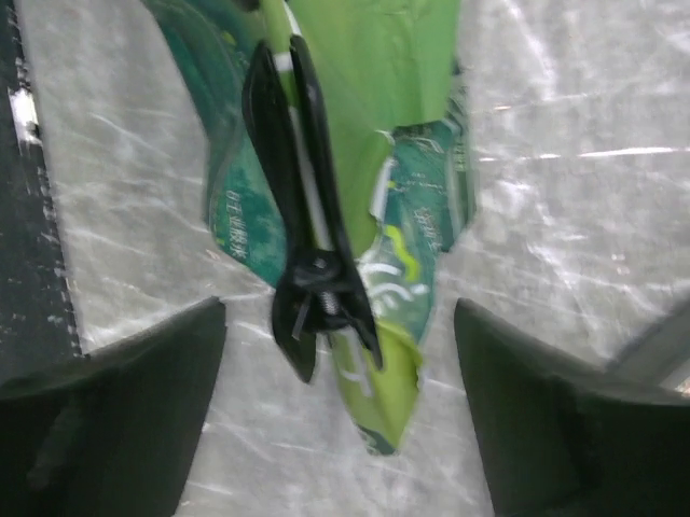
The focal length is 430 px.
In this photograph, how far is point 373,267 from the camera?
0.15 meters

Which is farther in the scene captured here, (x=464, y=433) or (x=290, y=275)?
(x=464, y=433)

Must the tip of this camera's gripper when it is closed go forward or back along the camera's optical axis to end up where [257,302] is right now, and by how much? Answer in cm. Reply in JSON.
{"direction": "forward", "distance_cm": 12.9}

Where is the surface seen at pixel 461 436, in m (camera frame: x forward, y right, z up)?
(0.306, 0.079, -0.131)

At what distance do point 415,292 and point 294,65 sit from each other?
0.10m

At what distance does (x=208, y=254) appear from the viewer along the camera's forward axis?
0.27m

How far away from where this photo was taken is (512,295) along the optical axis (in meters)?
0.29

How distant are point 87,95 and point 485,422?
10.83 inches

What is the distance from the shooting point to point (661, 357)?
0.26 metres

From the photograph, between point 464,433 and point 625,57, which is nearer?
point 625,57

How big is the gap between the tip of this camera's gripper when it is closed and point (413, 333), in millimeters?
30

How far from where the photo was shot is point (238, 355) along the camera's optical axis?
28.6 cm

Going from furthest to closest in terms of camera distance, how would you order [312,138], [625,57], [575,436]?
[625,57], [312,138], [575,436]

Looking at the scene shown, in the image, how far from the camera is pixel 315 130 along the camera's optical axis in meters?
0.08

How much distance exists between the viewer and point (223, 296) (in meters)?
0.28

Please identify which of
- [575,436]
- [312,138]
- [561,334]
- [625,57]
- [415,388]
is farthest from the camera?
[561,334]

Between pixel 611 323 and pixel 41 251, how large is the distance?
1.253 feet

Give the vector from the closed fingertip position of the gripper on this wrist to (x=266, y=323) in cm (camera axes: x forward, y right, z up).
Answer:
(13.2, -5.2, -2.6)

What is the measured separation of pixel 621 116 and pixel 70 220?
0.35 metres

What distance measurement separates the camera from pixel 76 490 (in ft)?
0.23

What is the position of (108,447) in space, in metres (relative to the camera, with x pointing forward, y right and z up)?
(0.074, -0.043, -0.034)

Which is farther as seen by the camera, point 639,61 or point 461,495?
point 461,495

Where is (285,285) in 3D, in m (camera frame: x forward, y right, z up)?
(0.089, -0.014, -0.006)

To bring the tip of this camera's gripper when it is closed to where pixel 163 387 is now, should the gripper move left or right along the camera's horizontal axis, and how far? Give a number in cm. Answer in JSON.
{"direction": "left", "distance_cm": 3.7}

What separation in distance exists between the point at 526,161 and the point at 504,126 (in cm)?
2.6

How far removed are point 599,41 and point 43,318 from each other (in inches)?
15.43

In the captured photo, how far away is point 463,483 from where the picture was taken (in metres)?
0.31
